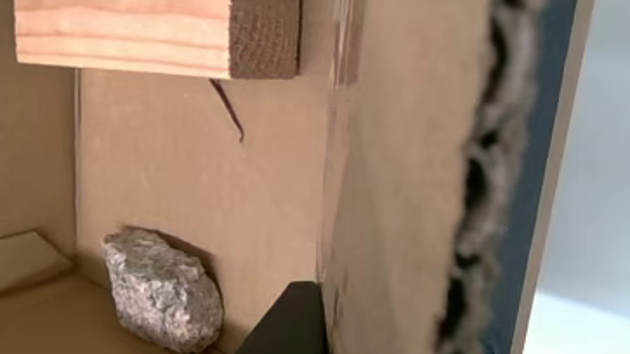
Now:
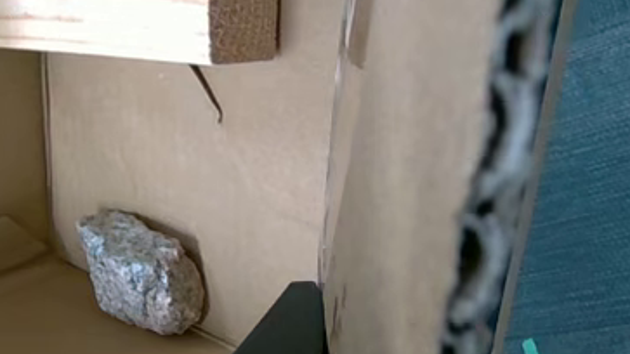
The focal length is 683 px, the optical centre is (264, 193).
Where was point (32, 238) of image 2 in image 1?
[58, 255]
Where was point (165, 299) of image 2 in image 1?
[184, 317]
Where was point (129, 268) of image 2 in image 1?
[149, 284]
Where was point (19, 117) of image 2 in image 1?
[52, 136]
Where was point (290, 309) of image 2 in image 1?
on the gripper
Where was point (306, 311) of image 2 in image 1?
on the gripper
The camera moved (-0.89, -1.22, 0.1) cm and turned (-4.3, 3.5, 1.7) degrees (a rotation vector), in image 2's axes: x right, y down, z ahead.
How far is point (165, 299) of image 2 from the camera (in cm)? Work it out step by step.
In image 1: (184, 317)
Lens distortion: small
Corrected for the turn = (184, 317) rotated by (4.3, -3.5, -1.7) degrees = (145, 268)
Shift in y = 268 - 299 = -31 px
Pixels from centre = 268 - 193 = 75 px
Depth = (focal length × move down - pixels from centre × move ahead) / shift = (683 × (-1.22) - 75 × 0.1) / (-31) = (-833.26 - 7.5) / (-31) = -840.76 / (-31) = 27.1 cm
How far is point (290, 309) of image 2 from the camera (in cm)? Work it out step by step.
In image 1: it moves with the camera, so can't triangulate
Estimated depth ≈ 9.4 cm
